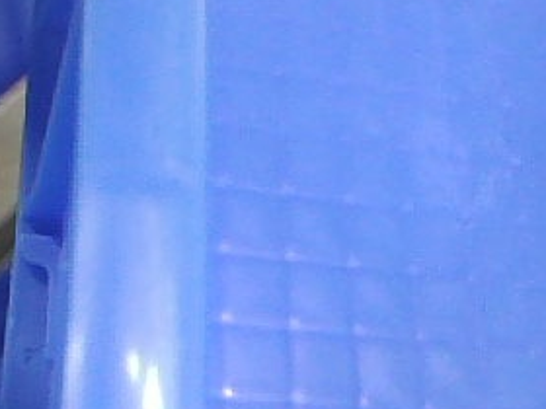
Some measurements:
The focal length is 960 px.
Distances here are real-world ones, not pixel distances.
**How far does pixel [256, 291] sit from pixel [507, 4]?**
Approx. 156 millimeters

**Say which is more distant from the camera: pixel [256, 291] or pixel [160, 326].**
Pixel [256, 291]

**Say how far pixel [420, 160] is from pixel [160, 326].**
Approx. 234 millimeters

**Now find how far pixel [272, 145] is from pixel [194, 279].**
Approx. 210 millimeters

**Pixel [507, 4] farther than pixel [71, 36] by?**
Approx. 231 millimeters

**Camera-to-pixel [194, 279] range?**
Approx. 101 millimeters

